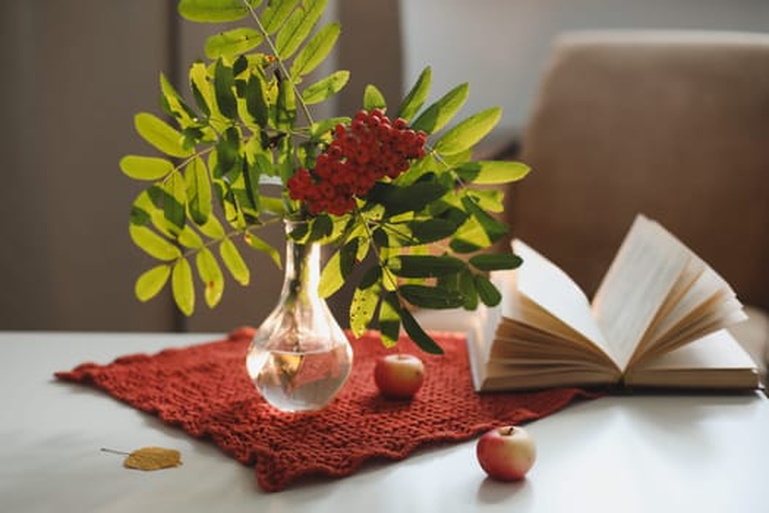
object width the small red apple at pixel x=506, y=453: 0.05 meters.
the red knitted placemat estimated length: 0.49 meters.
length (the round glass vase at pixel x=299, y=339): 0.17 meters.
longest extent of the open book: 0.27 meters.
the round glass vase at pixel x=299, y=339 measured width: 0.09 meters.
